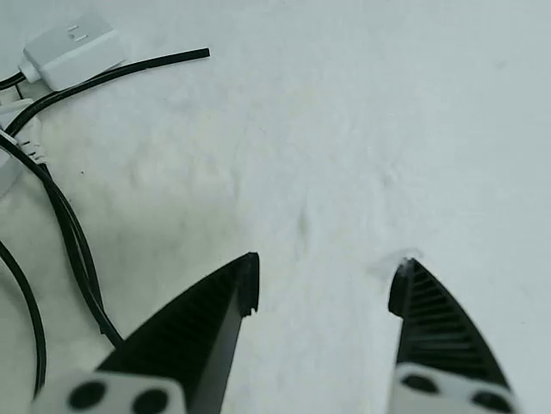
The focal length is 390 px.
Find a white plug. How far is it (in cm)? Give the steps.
Location: (79, 49)
Endpoints: (25, 76), (115, 31)
Size in pixels = sqrt((115 - 25)^2 + (76 - 31)^2) = 101 px
Real size: about 5.8 cm
Depth = focal length * real size / size in pixels = 390 * 5.8 / 101 = 22.4 cm
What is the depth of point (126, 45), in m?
0.245
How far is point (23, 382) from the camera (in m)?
0.197
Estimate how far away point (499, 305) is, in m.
0.225
